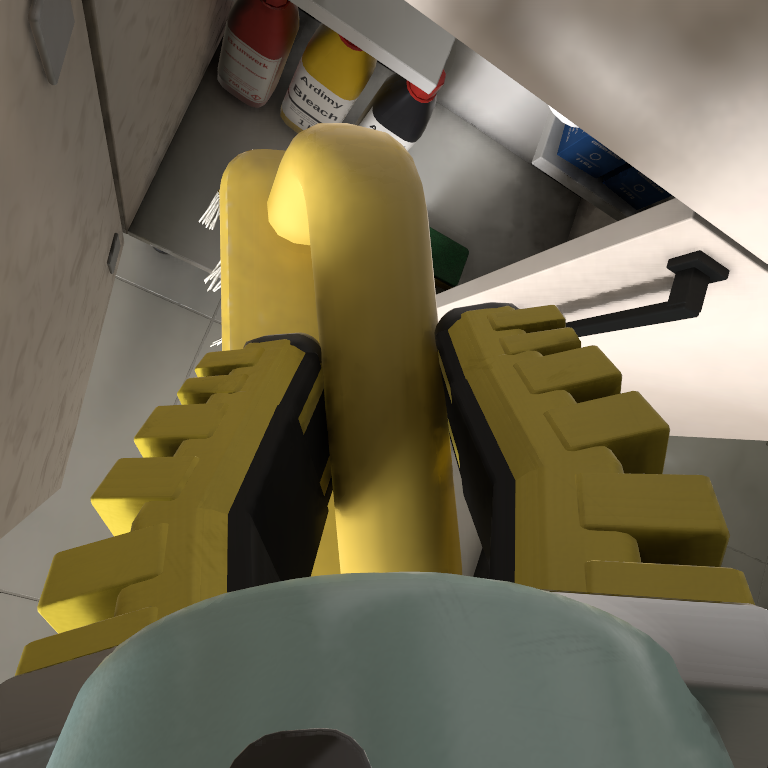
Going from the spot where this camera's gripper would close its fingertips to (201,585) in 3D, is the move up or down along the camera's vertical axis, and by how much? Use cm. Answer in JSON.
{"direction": "down", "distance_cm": 1.9}

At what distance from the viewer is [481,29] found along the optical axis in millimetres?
210

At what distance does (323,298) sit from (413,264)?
0.020 metres

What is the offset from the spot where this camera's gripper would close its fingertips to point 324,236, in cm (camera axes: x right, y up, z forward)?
(-1.3, 3.5, -0.6)

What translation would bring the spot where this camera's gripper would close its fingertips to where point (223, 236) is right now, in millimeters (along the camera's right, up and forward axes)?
(-44, 45, 32)

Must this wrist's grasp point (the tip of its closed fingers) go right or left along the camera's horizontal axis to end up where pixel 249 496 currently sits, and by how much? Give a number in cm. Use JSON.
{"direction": "left", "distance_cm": 2.1}

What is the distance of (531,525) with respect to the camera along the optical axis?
6.9cm

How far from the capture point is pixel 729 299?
1.066 feet

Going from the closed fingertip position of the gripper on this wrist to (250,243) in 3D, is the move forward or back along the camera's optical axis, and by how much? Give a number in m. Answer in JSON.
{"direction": "forward", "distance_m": 0.032}

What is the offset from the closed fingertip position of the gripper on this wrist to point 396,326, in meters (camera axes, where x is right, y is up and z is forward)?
(0.002, 0.017, -0.006)

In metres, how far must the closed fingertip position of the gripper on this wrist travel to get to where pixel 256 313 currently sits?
0.053

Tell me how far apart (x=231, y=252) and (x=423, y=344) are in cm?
6.5

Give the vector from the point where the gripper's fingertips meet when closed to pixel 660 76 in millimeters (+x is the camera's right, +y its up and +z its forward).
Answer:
(99, 116, 84)

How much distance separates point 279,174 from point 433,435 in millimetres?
75

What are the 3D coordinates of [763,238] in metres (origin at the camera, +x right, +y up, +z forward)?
(0.179, 0.069, 0.265)

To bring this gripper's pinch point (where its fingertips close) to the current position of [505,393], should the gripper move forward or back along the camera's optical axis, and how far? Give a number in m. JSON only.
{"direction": "back", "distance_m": 0.029}

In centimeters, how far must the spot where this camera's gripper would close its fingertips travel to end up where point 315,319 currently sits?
4.9

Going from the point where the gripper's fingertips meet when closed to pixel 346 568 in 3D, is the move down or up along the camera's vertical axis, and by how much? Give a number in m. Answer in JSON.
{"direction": "down", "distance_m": 0.032}

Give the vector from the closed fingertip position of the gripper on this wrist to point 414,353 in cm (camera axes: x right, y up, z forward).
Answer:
(0.6, 1.2, -0.4)

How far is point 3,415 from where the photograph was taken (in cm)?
33.5
